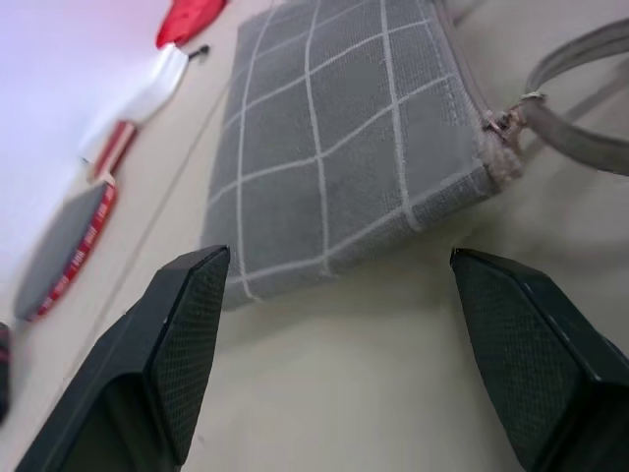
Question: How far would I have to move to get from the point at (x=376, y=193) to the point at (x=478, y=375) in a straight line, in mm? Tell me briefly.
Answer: My estimate is 52 millimetres.

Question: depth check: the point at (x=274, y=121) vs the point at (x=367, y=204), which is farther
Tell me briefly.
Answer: The point at (x=274, y=121) is more distant.

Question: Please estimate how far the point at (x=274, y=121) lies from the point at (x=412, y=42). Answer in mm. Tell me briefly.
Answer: About 60 millimetres, straight-line.

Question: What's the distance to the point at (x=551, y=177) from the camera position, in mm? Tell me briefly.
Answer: Somewhere near 99 millimetres.

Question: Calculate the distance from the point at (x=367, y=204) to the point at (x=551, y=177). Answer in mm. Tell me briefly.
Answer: I'd say 48 millimetres.

